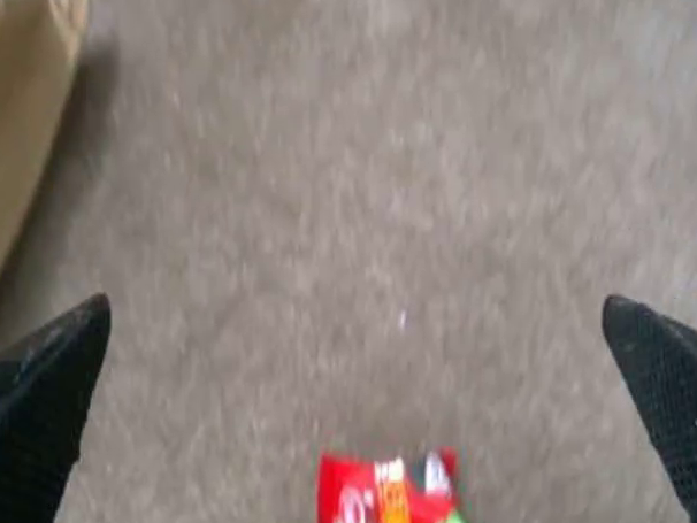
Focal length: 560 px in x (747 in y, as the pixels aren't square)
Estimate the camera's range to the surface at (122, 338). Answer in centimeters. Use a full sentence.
The distance between the lens and the surface at (122, 338) is 25.3 centimeters.

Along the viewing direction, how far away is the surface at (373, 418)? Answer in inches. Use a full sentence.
The camera sees the surface at (373, 418) at a depth of 9.8 inches.

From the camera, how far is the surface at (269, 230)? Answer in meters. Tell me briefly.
The surface at (269, 230) is at a depth of 0.284 meters.

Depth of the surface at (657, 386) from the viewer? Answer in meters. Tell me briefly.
The depth of the surface at (657, 386) is 0.106 meters.

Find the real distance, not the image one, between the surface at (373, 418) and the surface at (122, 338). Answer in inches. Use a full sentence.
The real-world distance between the surface at (373, 418) and the surface at (122, 338) is approximately 4.7 inches.

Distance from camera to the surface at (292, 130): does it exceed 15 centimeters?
Yes

